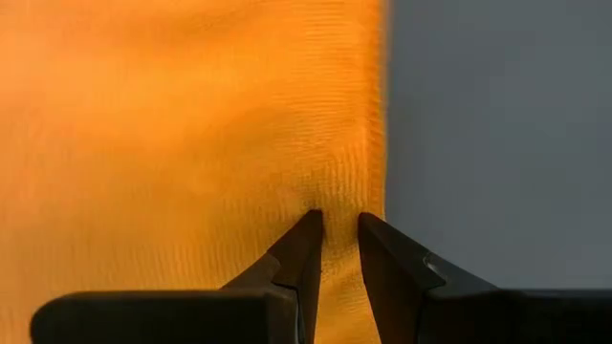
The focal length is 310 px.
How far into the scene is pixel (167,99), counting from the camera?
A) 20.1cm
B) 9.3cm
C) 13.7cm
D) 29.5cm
B

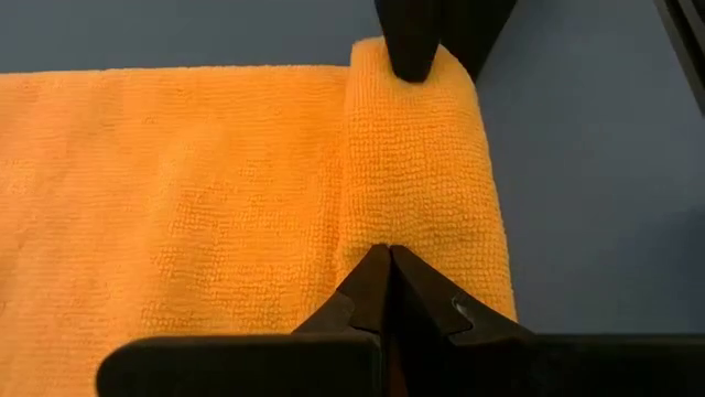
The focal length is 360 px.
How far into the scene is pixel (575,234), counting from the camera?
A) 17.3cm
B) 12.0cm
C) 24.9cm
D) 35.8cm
B

